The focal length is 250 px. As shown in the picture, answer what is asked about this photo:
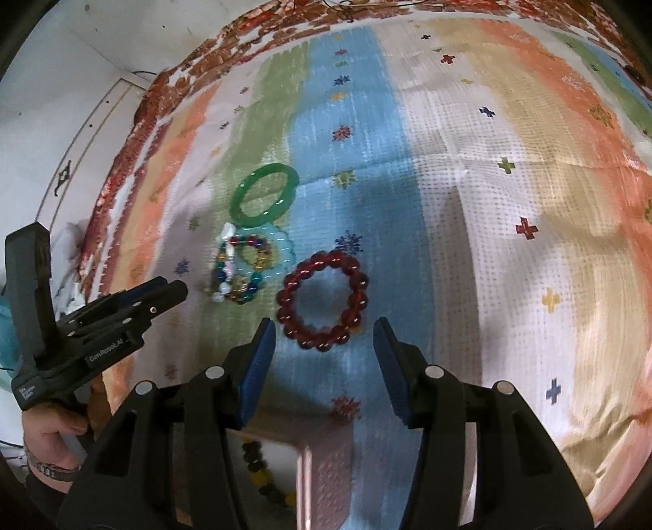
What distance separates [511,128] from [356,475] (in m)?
0.303

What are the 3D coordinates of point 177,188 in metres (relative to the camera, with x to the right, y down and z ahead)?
(-0.221, -0.114, 0.315)

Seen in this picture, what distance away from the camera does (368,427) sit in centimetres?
13.5

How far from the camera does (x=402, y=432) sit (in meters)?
0.123

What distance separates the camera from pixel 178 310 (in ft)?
0.769

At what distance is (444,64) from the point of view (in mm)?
201

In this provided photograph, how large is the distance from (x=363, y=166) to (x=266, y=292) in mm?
132

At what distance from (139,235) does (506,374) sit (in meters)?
0.486

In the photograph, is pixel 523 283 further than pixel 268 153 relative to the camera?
No

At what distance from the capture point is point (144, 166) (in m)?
0.447

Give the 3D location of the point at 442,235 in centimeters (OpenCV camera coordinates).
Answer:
(7.9, -1.9, 15.7)

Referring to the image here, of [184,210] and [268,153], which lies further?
[184,210]

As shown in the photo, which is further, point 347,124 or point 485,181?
point 347,124

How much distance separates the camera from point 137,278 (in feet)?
0.957

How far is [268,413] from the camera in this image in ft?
0.511

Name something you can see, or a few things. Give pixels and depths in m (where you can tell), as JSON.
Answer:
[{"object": "metal tin", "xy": [326, 473], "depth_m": 0.093}, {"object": "dark red beaded bracelet", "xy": [323, 301]}, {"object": "yellow-and-black beaded bracelet", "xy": [263, 475]}]

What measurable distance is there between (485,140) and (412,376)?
0.654ft

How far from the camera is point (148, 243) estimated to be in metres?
0.309
